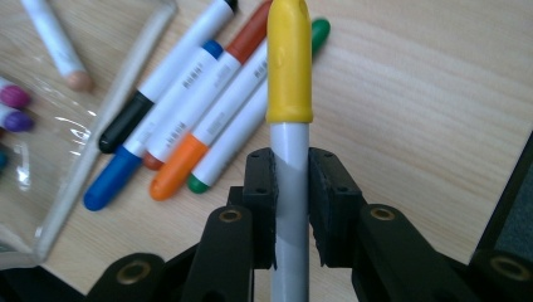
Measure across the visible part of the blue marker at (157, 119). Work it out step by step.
Actual span ≈ 13.5 cm
Edges: (88, 209), (217, 43)
Span in the image = √((217 - 88)² + (209 - 43)²) = 210 px
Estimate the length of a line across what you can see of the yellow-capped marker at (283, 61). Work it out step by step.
Actual span ≈ 1.6 cm
Edges: (268, 61), (311, 61)
Span in the image = 311 - 268 = 43 px
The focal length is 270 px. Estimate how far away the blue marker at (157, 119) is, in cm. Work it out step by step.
Distance = focal length · actual span / span in the image = 270 · 13.5 / 210 = 17.4 cm
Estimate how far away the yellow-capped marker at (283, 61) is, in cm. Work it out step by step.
Distance = focal length · actual span / span in the image = 270 · 1.6 / 43 = 10.0 cm
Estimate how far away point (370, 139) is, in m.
0.173
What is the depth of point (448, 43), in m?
0.173
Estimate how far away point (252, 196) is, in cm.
7.5
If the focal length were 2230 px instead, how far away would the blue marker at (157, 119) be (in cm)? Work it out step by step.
Distance = focal length · actual span / span in the image = 2230 · 13.5 / 210 = 143.4 cm
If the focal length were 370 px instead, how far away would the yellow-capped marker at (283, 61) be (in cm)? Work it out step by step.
Distance = focal length · actual span / span in the image = 370 · 1.6 / 43 = 13.8 cm
